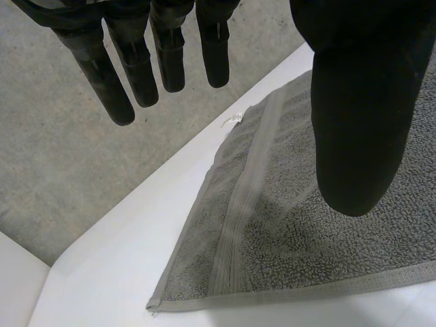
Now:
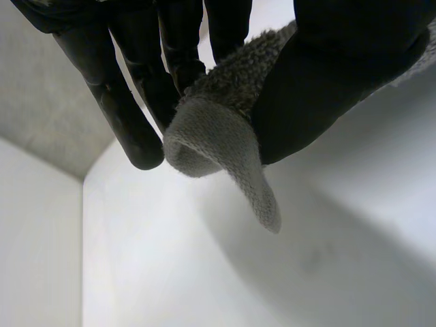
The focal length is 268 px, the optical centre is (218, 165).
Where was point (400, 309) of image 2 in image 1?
out of view
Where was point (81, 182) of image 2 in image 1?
[48, 268]
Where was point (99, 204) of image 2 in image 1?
[55, 303]
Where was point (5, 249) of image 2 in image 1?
out of view
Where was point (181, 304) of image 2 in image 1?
out of view
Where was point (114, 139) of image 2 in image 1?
[98, 220]
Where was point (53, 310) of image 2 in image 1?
out of view
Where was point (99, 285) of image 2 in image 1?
out of view
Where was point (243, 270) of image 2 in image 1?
out of view
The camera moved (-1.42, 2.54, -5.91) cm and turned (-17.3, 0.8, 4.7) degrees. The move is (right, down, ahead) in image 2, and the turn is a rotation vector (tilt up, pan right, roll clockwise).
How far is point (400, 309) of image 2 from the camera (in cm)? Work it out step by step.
Same point in image 1: out of view, so can't triangulate
Depth by eye ≈ 14.5 cm
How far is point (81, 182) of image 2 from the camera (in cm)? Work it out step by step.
Same point in image 1: (48, 268)
Lens distortion: small
With the camera's turn undone = (48, 268) rotated by (17.3, -0.8, -4.7) degrees = (60, 196)
Shift in x = 60 - 81 = -21 px
Pixels from centre = 60 - 218 = -158 px
Depth = (focal length × move right - pixels from centre × move ahead) / shift = (268 × (-1.42) - (-158) × (-5.91)) / (-21) = (-380.56 - 933.78) / (-21) = -1314.34 / (-21) = 62.6 cm
